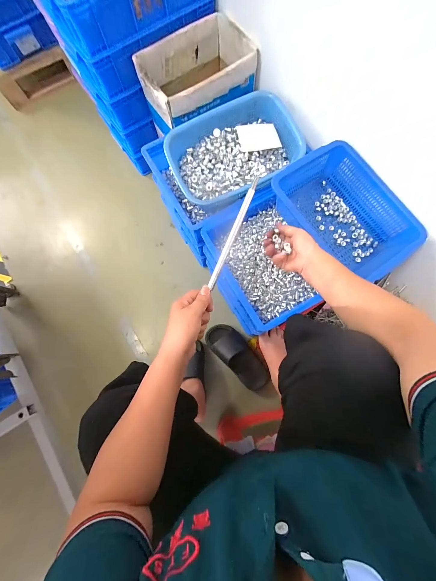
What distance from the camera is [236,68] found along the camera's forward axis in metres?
0.640

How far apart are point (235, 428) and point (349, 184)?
778mm

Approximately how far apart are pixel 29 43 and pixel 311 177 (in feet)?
4.361

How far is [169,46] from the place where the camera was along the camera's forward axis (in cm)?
67.4

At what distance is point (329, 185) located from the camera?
62.9cm

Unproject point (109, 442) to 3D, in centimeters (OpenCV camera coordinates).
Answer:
(-14.2, 20.0, 30.6)

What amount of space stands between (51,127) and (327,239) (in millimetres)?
1312

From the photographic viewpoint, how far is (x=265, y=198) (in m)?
0.645

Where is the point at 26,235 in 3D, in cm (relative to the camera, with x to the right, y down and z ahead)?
(-79.5, -22.6, 96.8)

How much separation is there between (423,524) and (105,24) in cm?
99.3

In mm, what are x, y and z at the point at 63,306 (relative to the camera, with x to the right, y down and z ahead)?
(-588, 62, 887)

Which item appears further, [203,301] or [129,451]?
[203,301]

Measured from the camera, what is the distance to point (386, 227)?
0.569 m

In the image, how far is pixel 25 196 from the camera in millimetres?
994

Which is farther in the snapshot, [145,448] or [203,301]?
[203,301]

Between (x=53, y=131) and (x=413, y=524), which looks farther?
(x=53, y=131)

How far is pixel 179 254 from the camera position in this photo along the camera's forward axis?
3.061 ft

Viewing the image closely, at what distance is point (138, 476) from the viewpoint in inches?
11.24

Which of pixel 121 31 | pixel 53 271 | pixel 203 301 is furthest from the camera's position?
pixel 53 271

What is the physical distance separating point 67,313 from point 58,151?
0.785 meters

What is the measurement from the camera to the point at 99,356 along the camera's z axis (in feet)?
2.726

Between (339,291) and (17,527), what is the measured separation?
1497 millimetres

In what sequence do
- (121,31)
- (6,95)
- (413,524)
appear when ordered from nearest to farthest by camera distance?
1. (413,524)
2. (121,31)
3. (6,95)
